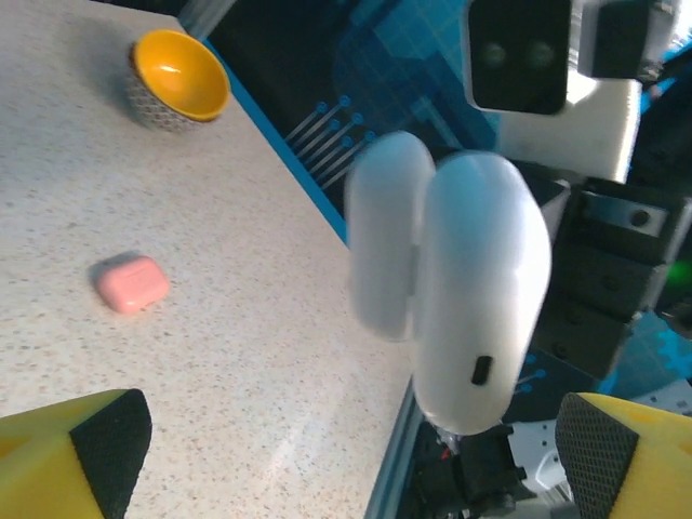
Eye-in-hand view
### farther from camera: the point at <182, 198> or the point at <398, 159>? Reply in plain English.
The point at <182, 198>.

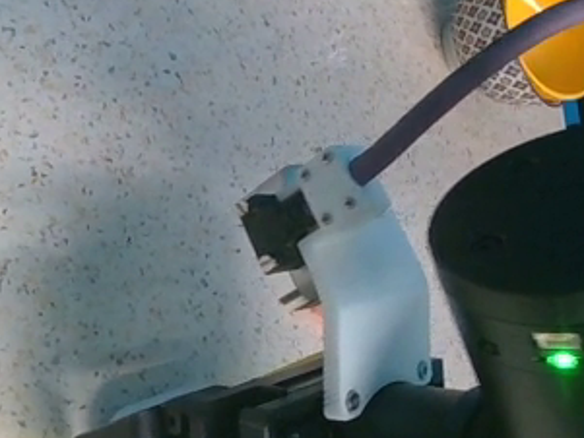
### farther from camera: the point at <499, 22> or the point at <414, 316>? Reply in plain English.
The point at <499, 22>.

